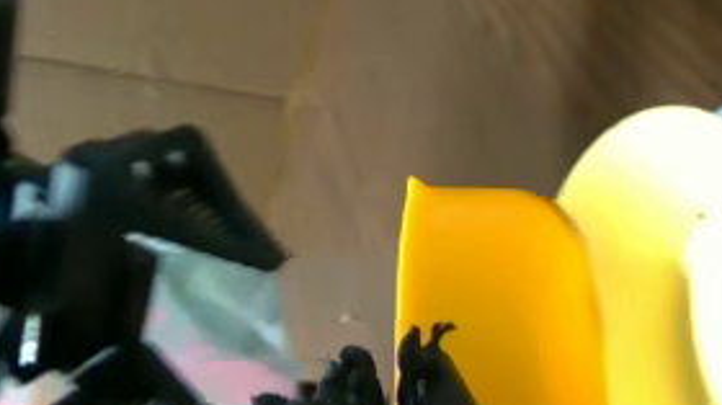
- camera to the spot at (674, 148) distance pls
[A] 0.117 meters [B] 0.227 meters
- [B]
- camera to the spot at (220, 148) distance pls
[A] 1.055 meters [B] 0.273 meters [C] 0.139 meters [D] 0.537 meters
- [A]
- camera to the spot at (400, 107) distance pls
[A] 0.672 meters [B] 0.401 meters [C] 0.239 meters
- [A]
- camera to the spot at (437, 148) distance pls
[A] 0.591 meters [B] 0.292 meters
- [A]
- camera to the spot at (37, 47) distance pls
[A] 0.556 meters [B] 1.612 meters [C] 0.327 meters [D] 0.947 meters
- [D]
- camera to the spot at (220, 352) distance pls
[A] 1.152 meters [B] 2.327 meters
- [A]
